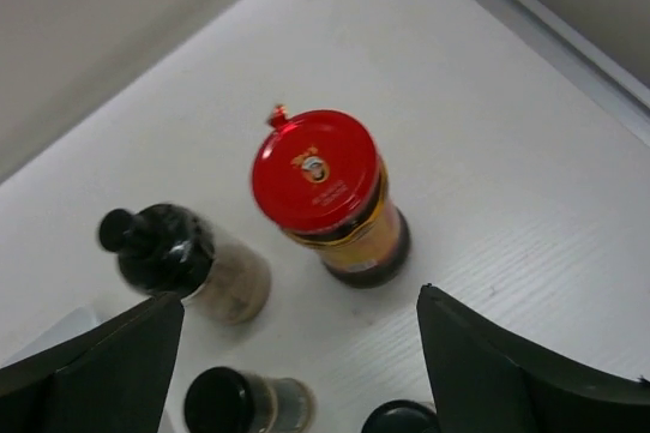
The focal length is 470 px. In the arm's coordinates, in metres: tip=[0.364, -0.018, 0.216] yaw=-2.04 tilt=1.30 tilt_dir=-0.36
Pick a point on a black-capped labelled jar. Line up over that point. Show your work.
Black-capped labelled jar: at (233, 408)
Spot straight below the gripper: (411, 373)
Offset right in the image ≈ -0.072 m
Offset up in the image ≈ -0.025 m
Image right, in the arm's axes = (cos(yaw), sin(yaw)) = (cos(-2.04), sin(-2.04)) = (-0.452, -0.892)
Image up, in the arm's axes = (-sin(yaw), cos(yaw)) = (0.892, -0.452)
Move = offset right · image right + offset up · image up = -0.072 · (-0.452, -0.892) + (-0.025) · (0.892, -0.452) = (0.010, 0.076) m
New position = tip + move = (0.364, -0.018) + (0.010, 0.076) = (0.374, 0.058) m
Distance to move = √(0.010² + 0.076²) = 0.077 m
Lined up before the move (within 0.02 m)? 0.077 ≥ 0.02, so no
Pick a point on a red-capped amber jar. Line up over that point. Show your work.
Red-capped amber jar: at (320, 180)
Spot straight below the gripper: (411, 373)
Offset right in the image ≈ -0.011 m
Offset up in the image ≈ 0.074 m
Image right, in the arm's axes = (cos(yaw), sin(yaw)) = (cos(-2.04), sin(-2.04)) = (-0.452, -0.892)
Image up, in the arm's axes = (-sin(yaw), cos(yaw)) = (0.892, -0.452)
Move = offset right · image right + offset up · image up = -0.011 · (-0.452, -0.892) + 0.074 · (0.892, -0.452) = (0.071, -0.024) m
New position = tip + move = (0.364, -0.018) + (0.071, -0.024) = (0.435, -0.042) m
Distance to move = √(0.071² + (-0.024)²) = 0.075 m
Lined up before the move (within 0.02 m)? 0.075 ≥ 0.02, so no
